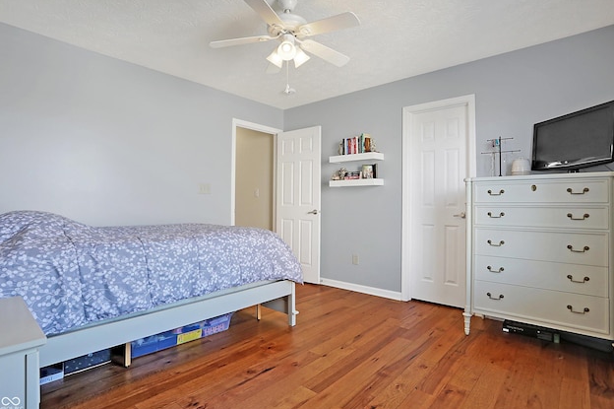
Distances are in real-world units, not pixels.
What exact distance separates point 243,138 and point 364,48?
9.27ft

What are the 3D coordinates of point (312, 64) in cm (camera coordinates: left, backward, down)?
(-5, -306, -132)

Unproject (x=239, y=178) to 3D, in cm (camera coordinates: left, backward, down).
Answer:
(108, -520, -41)

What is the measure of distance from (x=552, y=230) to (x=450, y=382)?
1264 millimetres

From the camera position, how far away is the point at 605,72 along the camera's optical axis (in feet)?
7.93

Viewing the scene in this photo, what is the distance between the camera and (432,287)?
131 inches

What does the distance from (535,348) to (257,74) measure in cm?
333

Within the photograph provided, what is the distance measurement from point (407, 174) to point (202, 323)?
2.44 m

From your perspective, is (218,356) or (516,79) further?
(516,79)

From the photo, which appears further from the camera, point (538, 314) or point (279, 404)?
point (538, 314)

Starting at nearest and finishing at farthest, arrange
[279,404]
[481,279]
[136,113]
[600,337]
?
1. [279,404]
2. [600,337]
3. [481,279]
4. [136,113]

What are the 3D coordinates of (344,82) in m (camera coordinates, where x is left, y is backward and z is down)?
(-0.41, -3.54, -1.33)

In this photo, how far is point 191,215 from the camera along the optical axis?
3.54 metres

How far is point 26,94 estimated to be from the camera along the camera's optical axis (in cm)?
254

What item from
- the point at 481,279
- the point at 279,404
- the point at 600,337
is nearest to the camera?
the point at 279,404

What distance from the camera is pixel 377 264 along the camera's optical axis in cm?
363

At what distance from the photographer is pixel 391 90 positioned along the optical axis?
3553mm

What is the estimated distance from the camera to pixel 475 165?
2984 millimetres

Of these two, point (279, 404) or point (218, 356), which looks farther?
point (218, 356)

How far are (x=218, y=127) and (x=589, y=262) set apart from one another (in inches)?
141

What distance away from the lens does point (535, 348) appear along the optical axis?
7.49 ft

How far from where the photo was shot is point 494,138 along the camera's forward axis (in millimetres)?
2887

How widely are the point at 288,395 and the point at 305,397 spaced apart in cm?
9
